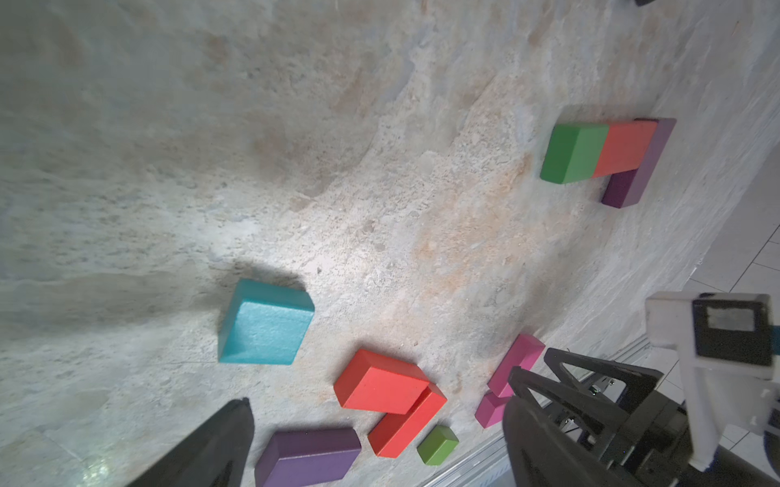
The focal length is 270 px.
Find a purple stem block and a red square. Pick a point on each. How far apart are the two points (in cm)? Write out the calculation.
Purple stem block: at (313, 457), depth: about 15.9 cm
Red square: at (629, 136), depth: about 17.2 cm
Offset across the image: about 26.8 cm
Depth offset = 17.2 - 15.9 = 1.3 cm
Straight-line distance = sqrt(offset across the image^2 + depth offset^2) = sqrt(26.8^2 + 1.3^2) = 26.8 cm
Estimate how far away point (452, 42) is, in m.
0.109
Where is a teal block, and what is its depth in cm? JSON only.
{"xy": [269, 317], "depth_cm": 10.7}
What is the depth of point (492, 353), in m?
0.247
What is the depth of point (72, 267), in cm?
8.4
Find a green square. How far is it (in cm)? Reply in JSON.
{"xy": [575, 146], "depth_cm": 15.1}
